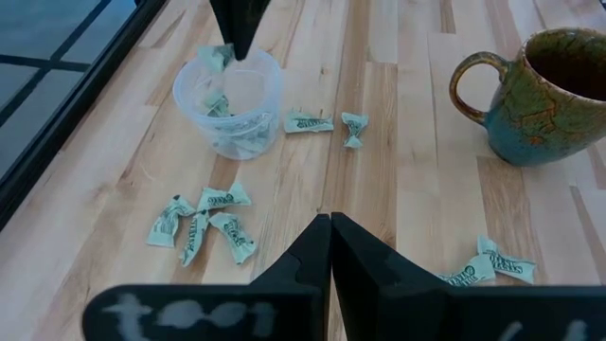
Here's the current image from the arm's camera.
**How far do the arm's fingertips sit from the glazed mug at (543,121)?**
0.257 metres.

